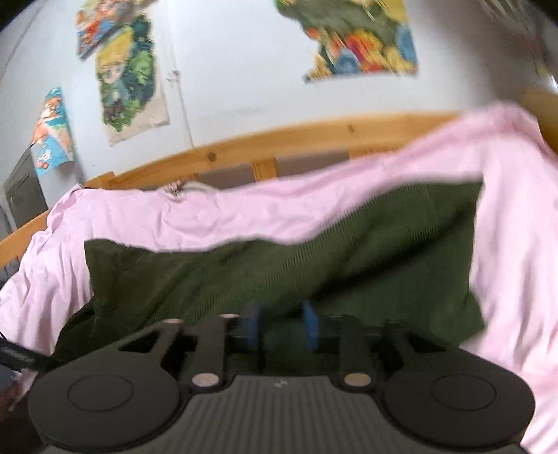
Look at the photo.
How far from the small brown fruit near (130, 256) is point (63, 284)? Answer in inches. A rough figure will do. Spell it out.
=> No small brown fruit in view.
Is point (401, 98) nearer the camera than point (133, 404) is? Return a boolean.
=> False
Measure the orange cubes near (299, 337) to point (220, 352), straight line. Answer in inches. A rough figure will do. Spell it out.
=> Not in view.
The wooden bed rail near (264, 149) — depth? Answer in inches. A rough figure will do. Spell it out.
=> Nineteen inches.
